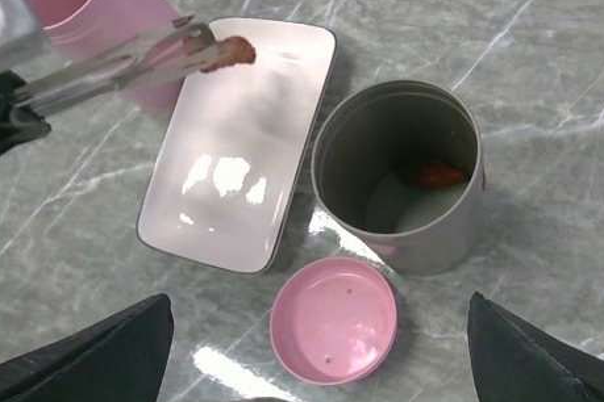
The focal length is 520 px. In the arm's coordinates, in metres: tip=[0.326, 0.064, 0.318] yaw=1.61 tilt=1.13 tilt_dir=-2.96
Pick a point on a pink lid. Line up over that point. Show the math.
Pink lid: at (334, 313)
Going straight down, the gripper lands at: (437, 346)
Error right in the image ≈ -0.088 m
Error up in the image ≈ 0.029 m
Image right, in the arm's axes = (cos(yaw), sin(yaw)) = (cos(1.61), sin(1.61)) = (-0.039, 0.999)
Image up, in the arm's axes = (-sin(yaw), cos(yaw)) = (-0.999, -0.039)
Move = error right × image right + error up × image up = -0.088 × (-0.039, 0.999) + 0.029 × (-0.999, -0.039) = (-0.026, -0.089) m
Target = tip + move = (0.326, 0.064) + (-0.026, -0.089) = (0.300, -0.025) m
Distance to move = √((-0.026)² + (-0.089)²) = 0.093 m
Already lined up (within 0.02 m)? 0.093 ≥ 0.02, so no
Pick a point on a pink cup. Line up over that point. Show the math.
Pink cup: at (92, 0)
Going straight down, the gripper lands at: (437, 346)
Error right in the image ≈ -0.246 m
Error up in the image ≈ 0.274 m
Image right, in the arm's axes = (cos(yaw), sin(yaw)) = (cos(1.61), sin(1.61)) = (-0.039, 0.999)
Image up, in the arm's axes = (-sin(yaw), cos(yaw)) = (-0.999, -0.039)
Move = error right × image right + error up × image up = -0.246 × (-0.039, 0.999) + 0.274 × (-0.999, -0.039) = (-0.264, -0.256) m
Target = tip + move = (0.326, 0.064) + (-0.264, -0.256) = (0.062, -0.192) m
Distance to move = √((-0.264)² + (-0.256)²) = 0.368 m
Already lined up (within 0.02 m)? 0.368 ≥ 0.02, so no
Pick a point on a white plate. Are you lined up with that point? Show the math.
White plate: at (217, 197)
Going straight down, the gripper lands at: (437, 346)
Error right in the image ≈ -0.205 m
Error up in the image ≈ 0.145 m
Image right, in the arm's axes = (cos(yaw), sin(yaw)) = (cos(1.61), sin(1.61)) = (-0.039, 0.999)
Image up, in the arm's axes = (-sin(yaw), cos(yaw)) = (-0.999, -0.039)
Move = error right × image right + error up × image up = -0.205 × (-0.039, 0.999) + 0.145 × (-0.999, -0.039) = (-0.137, -0.210) m
Target = tip + move = (0.326, 0.064) + (-0.137, -0.210) = (0.189, -0.146) m
Distance to move = √((-0.137)² + (-0.210)²) = 0.251 m
Lined up (within 0.02 m)? 0.251 ≥ 0.02, so no
